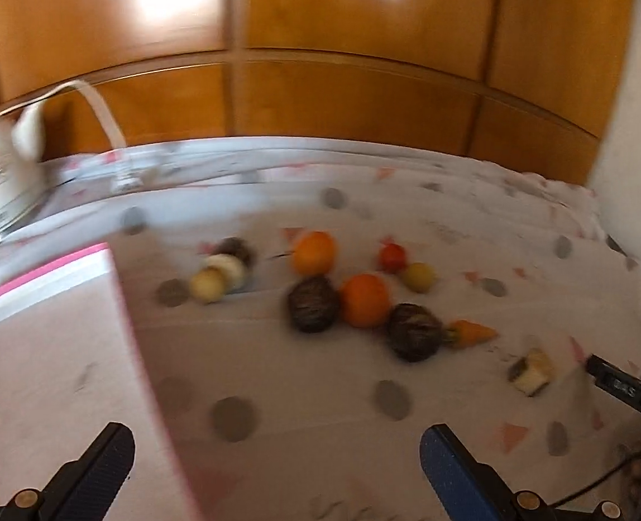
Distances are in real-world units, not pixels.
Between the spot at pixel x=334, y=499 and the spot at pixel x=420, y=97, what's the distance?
About 52.9 centimeters
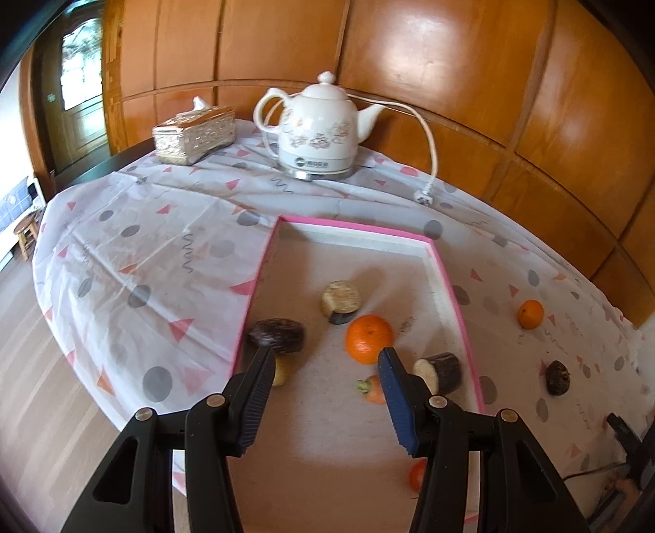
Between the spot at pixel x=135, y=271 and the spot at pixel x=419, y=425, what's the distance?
About 30.4 centimeters
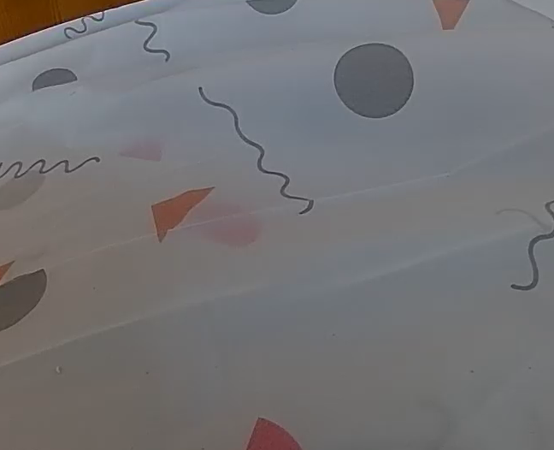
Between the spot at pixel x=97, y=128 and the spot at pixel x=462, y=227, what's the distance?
About 18.3 centimeters
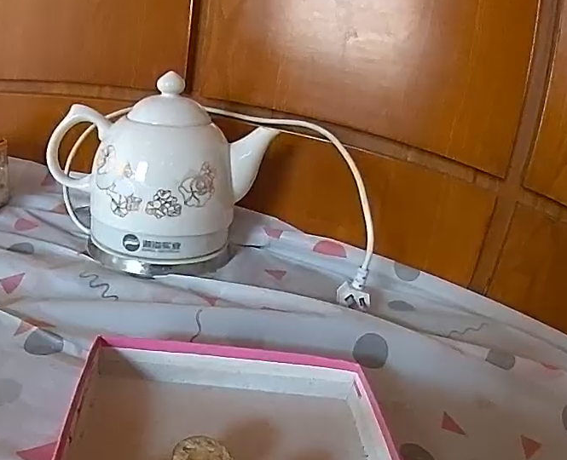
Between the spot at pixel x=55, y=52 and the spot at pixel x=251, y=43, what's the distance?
About 27.7 centimeters
